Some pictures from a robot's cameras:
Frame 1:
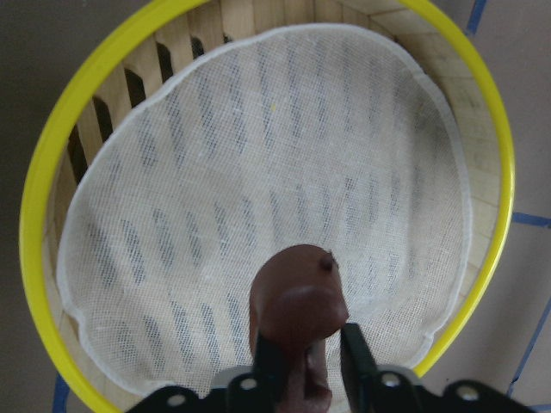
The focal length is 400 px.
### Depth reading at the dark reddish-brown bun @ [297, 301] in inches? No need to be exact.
5 inches.

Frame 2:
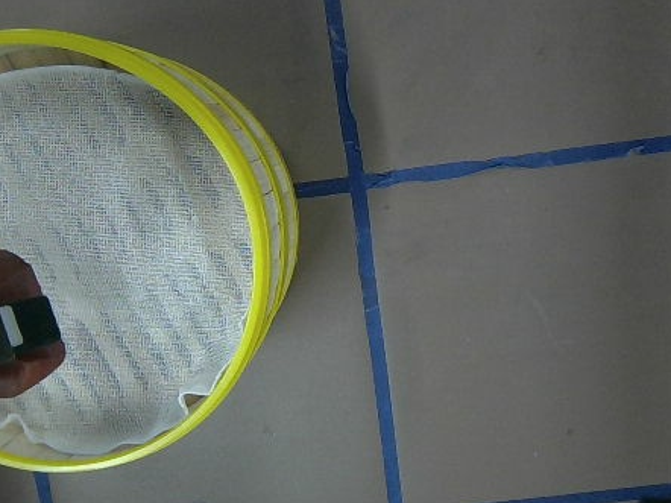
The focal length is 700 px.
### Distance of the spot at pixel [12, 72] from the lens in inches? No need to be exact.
14 inches.

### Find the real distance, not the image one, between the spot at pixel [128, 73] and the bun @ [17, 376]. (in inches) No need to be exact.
6 inches.

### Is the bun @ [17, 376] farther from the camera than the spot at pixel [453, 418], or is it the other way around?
The spot at pixel [453, 418].

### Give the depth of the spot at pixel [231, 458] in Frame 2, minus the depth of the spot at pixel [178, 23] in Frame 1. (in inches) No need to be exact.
13 inches.

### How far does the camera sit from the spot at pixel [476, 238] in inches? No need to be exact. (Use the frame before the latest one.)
9 inches.

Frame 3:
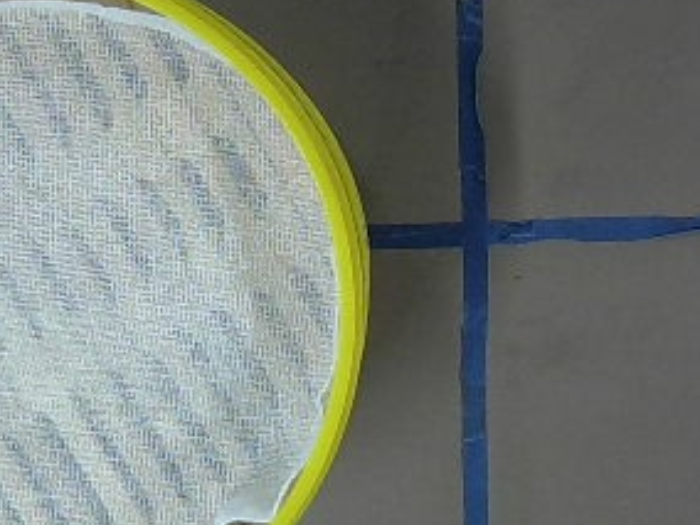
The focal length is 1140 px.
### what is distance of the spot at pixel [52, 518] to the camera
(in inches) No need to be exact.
15 inches.

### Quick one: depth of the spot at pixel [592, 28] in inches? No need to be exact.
18 inches.

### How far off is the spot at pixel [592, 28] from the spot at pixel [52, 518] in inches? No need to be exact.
11 inches.

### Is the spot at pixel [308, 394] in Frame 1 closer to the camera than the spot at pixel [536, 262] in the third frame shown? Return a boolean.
True

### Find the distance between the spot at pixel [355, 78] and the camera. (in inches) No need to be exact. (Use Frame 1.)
7 inches.

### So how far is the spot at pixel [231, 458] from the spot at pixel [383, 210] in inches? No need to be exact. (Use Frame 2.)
8 inches.

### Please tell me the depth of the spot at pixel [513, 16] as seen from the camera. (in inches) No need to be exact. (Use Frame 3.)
18 inches.

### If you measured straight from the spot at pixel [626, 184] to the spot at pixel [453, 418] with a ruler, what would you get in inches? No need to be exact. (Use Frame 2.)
8 inches.

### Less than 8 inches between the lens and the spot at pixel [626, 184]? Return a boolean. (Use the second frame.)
False

